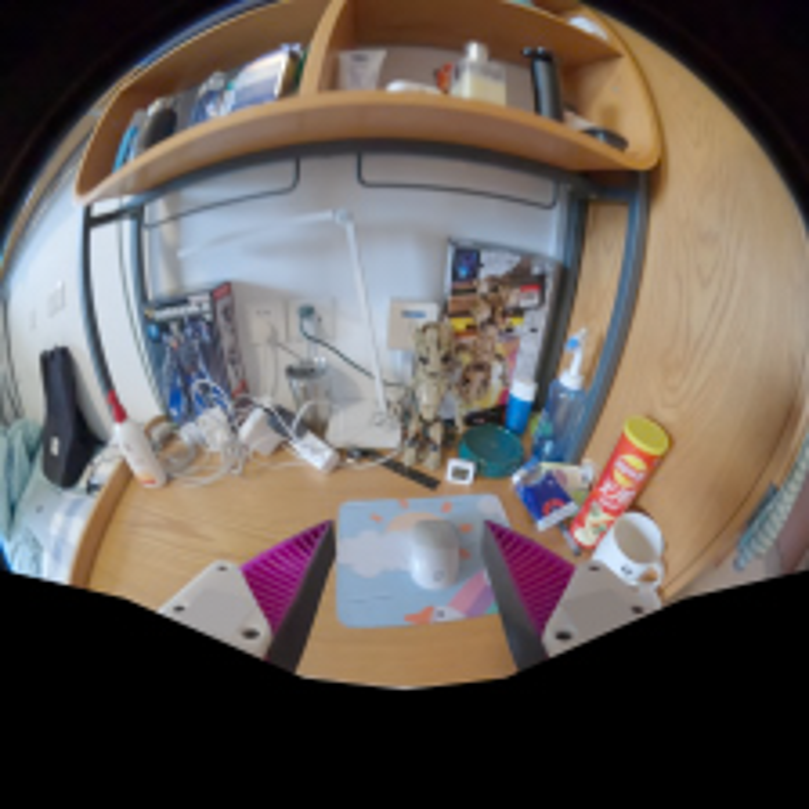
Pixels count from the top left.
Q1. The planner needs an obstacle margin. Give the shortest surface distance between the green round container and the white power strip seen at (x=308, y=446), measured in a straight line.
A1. 208 mm

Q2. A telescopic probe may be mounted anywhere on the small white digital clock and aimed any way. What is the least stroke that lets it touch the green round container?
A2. 13 mm

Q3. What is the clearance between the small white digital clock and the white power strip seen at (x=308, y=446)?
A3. 185 mm

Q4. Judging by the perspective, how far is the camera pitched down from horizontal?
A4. 33 degrees

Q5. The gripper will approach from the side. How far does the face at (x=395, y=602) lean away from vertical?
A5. 89 degrees

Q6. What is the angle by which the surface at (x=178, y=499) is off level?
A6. 0 degrees

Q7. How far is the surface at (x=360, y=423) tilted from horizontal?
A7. 4 degrees

